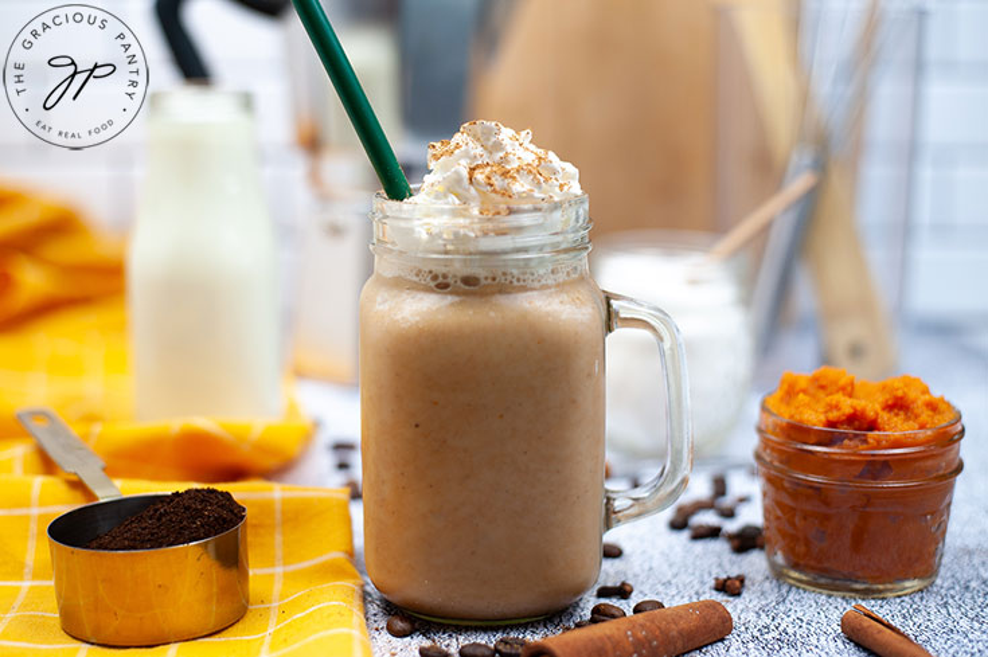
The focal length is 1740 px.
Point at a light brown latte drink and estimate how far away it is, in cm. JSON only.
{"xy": [494, 390], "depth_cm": 55.9}
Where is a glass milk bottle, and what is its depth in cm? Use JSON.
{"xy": [203, 265], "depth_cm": 75.0}
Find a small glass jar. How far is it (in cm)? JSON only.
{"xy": [699, 324], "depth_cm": 76.7}
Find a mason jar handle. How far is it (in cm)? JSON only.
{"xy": [674, 415], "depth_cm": 60.9}
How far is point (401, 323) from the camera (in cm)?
56.2
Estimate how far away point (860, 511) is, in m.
0.597
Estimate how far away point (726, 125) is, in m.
0.892
